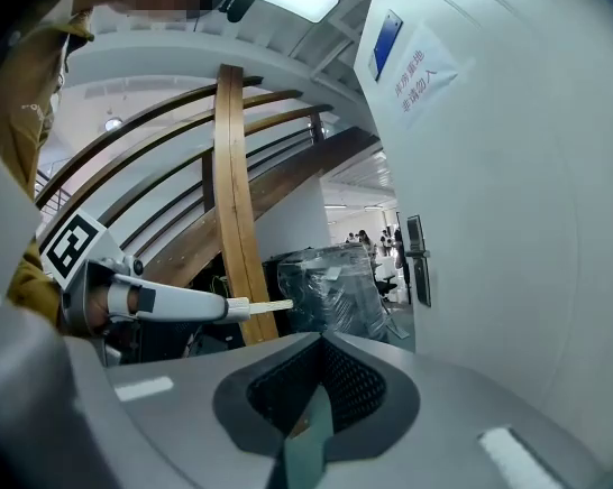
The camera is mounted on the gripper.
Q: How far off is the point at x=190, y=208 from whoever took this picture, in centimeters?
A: Approx. 180.4cm.
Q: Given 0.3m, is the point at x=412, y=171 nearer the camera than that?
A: No.
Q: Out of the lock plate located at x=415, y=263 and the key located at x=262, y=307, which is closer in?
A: The key.
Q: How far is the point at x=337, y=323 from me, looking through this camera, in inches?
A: Approx. 43.8in.
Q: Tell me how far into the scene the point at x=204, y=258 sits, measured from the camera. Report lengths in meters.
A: Approx. 0.768m.
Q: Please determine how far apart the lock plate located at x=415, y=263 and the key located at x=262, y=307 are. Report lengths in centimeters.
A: Approx. 59.3cm.
